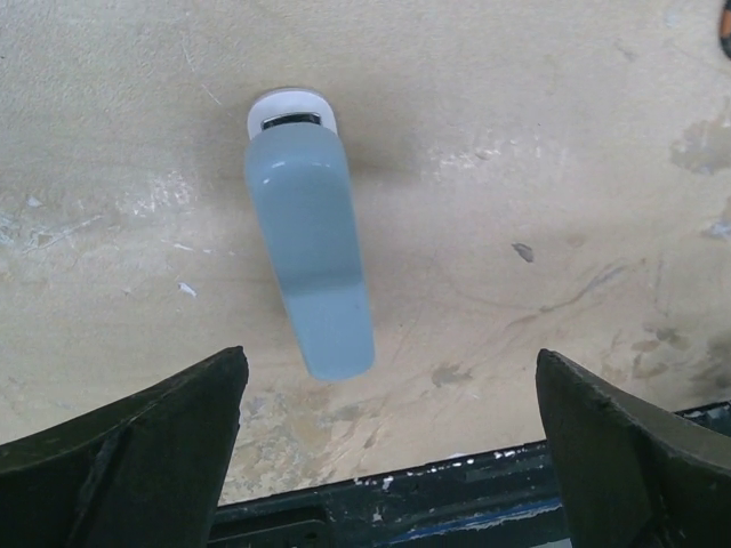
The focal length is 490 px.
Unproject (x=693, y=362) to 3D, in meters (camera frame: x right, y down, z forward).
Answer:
(0.205, 0.055, 0.283)

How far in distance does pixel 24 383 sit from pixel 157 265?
0.08 meters

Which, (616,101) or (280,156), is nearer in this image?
(280,156)

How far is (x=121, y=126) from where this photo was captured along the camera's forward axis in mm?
173

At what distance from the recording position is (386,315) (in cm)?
23.0

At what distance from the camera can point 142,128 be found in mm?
174

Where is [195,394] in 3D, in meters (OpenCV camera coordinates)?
(-0.038, 0.028, 0.116)

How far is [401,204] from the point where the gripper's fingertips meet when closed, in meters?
0.08

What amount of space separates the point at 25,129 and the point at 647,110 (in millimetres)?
229

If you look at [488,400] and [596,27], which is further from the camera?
[488,400]

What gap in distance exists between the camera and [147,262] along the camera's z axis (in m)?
0.20

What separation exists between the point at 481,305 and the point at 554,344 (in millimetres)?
56

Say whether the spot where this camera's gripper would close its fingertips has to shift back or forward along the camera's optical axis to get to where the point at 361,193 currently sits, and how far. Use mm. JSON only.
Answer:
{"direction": "forward", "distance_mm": 49}

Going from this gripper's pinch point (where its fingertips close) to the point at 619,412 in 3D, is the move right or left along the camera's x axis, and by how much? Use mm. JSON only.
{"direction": "right", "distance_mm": 40}

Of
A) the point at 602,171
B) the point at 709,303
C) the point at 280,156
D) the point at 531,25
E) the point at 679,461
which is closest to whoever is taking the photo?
the point at 679,461

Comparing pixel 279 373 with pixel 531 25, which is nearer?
pixel 531 25

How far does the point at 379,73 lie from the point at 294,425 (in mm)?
176

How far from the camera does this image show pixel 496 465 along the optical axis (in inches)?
11.76

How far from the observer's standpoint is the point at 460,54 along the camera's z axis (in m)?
0.17

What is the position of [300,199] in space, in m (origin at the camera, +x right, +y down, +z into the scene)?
(-0.017, -0.020, 0.137)

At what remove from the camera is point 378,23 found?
166 millimetres

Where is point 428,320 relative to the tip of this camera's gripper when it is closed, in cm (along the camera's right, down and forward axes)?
(2.3, -0.3, 8.7)

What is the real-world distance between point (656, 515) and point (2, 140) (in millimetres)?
206

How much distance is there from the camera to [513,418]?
0.930 ft

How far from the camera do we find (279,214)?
0.454 ft

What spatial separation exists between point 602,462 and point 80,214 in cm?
18.5

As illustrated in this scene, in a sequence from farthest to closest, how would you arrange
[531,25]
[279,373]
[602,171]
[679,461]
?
[279,373], [602,171], [531,25], [679,461]
